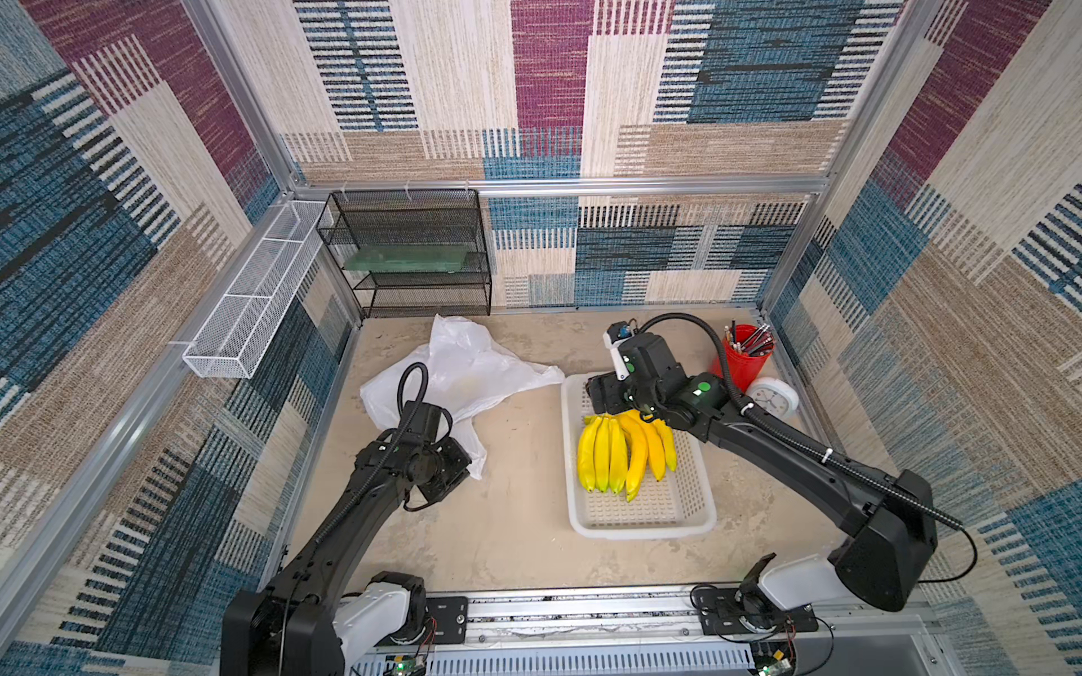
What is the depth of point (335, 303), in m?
1.171
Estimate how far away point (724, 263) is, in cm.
117.2
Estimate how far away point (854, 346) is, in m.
0.928
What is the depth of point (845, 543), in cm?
48.1
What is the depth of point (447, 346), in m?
1.033
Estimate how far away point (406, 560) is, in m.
0.819
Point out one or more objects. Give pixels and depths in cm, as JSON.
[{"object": "white wire mesh tray", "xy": [269, 298], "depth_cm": 72.1}, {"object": "green board on shelf", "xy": [440, 259], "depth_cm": 108.9}, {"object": "black wire mesh shelf", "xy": [406, 253], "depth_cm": 107.7}, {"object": "pens in cup", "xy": [762, 341], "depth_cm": 96.5}]
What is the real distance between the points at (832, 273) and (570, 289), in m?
0.640
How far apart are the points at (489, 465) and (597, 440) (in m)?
0.243
